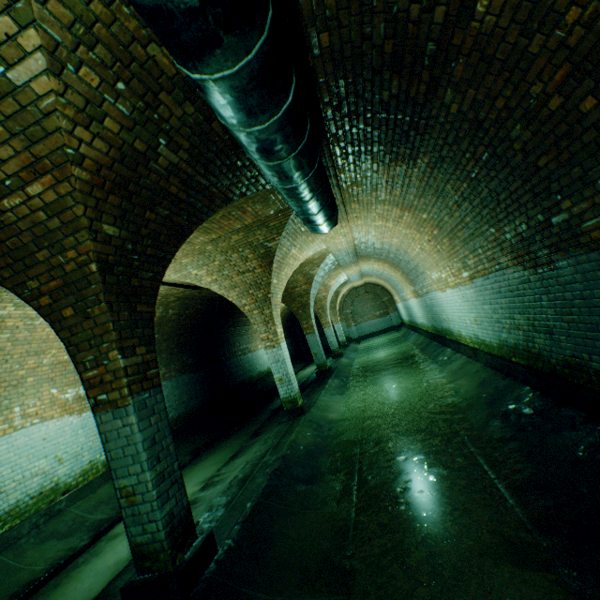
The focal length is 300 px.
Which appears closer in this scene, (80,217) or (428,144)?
(80,217)

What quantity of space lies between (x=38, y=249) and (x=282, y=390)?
19.9 feet

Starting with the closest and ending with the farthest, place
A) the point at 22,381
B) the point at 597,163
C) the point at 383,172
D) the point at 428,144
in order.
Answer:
the point at 597,163
the point at 428,144
the point at 383,172
the point at 22,381

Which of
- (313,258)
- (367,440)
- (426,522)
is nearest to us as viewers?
(426,522)

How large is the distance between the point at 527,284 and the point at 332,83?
3.59m

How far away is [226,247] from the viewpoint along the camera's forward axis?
6.65 meters

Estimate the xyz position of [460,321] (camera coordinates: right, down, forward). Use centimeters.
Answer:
(427, 56, 798)

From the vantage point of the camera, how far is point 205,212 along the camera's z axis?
13.3 ft

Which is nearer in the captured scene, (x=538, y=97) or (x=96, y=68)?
(x=96, y=68)

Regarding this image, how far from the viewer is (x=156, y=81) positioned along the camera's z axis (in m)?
2.46

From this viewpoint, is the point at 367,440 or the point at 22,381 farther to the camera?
the point at 22,381

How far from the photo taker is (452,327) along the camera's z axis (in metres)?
9.12

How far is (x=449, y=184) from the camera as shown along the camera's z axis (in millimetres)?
4520

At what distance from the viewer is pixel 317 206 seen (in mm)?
3875

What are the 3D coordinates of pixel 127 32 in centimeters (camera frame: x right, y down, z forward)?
(-120, -186, 209)

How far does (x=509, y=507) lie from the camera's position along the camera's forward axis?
3.09 meters

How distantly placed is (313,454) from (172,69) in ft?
19.0

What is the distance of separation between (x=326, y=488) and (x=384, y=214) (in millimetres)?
5853

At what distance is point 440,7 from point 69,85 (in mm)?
2750

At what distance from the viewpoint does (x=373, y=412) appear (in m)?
7.53

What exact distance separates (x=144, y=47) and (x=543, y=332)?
17.9ft

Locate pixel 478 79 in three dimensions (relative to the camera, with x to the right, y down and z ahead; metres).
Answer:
(1.59, -1.97, 2.68)

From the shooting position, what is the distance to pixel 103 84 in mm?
2227
